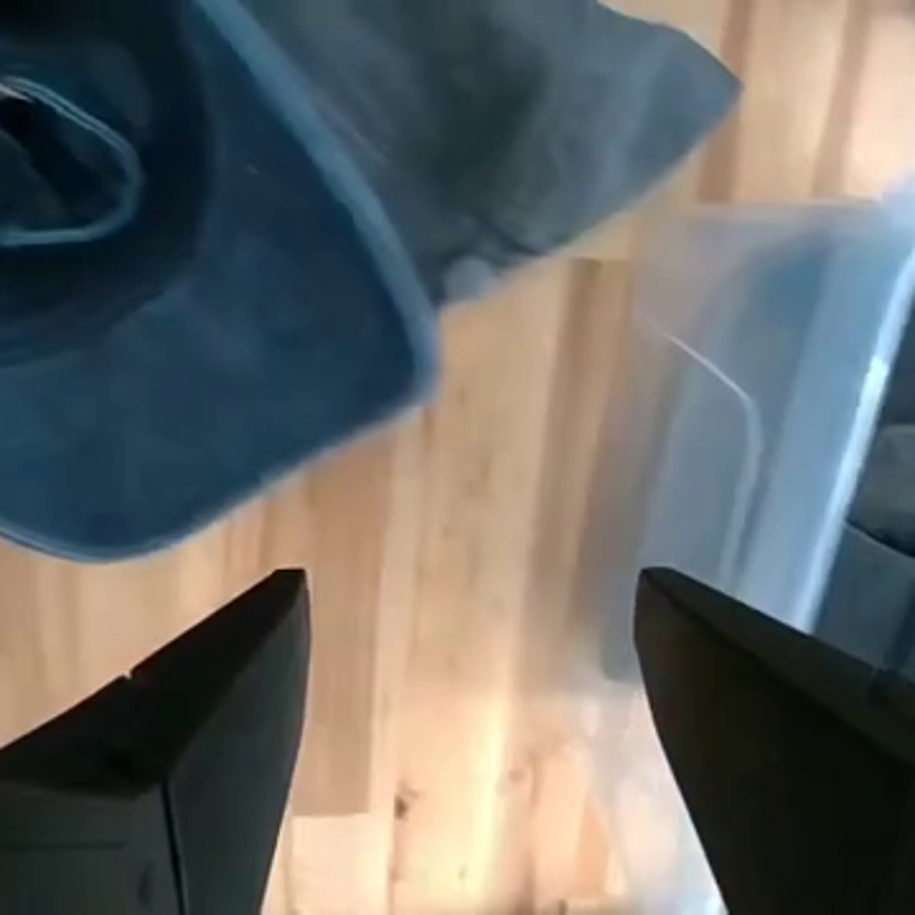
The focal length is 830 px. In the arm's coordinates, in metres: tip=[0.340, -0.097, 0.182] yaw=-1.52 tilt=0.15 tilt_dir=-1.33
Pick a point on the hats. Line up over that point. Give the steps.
Hats: at (90, 255)
Where the gripper would land: (383, 376)
Offset right in the image ≈ -0.078 m
Offset up in the image ≈ 0.032 m
Image right, in the arm's axes = (cos(yaw), sin(yaw)) = (cos(-1.52), sin(-1.52)) = (0.051, -0.999)
Image up, in the arm's axes = (-sin(yaw), cos(yaw)) = (0.999, 0.051)
Move = offset right * image right + offset up * image up = -0.078 * (0.051, -0.999) + 0.032 * (0.999, 0.051) = (0.028, 0.080) m
New position = tip + move = (0.340, -0.097) + (0.028, 0.080) = (0.368, -0.017) m
Length of the move = sqrt(0.028^2 + 0.080^2) = 0.085 m
Lined up before moving (within 0.02 m)? 0.085 >= 0.02, so no
